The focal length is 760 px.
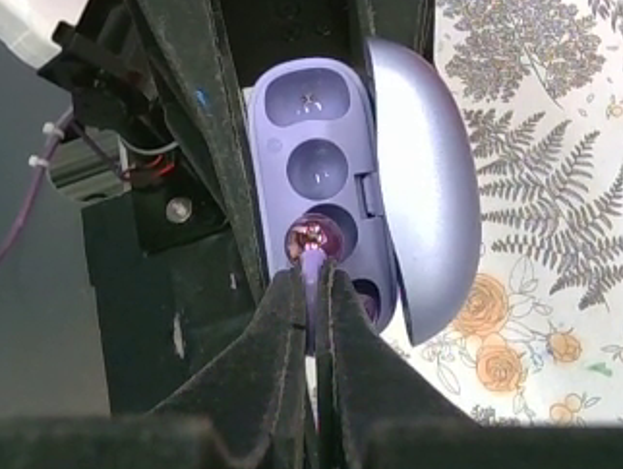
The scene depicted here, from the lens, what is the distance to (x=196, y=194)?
1.788 feet

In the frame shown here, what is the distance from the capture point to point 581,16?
523mm

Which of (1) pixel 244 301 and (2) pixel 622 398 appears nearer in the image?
(2) pixel 622 398

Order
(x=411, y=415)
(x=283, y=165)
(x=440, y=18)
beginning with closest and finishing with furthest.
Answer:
(x=411, y=415) → (x=283, y=165) → (x=440, y=18)

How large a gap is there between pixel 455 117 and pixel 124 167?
1.497 ft

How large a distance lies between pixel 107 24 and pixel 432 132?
349mm

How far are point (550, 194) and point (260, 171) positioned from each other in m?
0.357

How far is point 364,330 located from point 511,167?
1.345 ft

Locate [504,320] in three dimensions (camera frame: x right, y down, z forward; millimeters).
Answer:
(116, 52, 462)

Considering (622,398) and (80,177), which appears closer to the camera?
(622,398)

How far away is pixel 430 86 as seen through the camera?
0.146 meters

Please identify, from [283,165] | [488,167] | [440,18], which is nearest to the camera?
[283,165]

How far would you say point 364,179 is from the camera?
0.165 metres

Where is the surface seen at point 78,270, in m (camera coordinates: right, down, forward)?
(-0.168, 0.025, 0.554)

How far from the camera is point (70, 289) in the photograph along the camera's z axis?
1.803 ft

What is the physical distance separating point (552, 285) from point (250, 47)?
30.8 centimetres

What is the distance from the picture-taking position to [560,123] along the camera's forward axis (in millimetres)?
499

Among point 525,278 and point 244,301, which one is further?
point 244,301

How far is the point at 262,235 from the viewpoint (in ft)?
0.562

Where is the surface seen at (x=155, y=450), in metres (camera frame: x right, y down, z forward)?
(-0.007, 0.010, 0.035)

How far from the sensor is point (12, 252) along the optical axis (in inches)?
22.63

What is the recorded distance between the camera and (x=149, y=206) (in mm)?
552
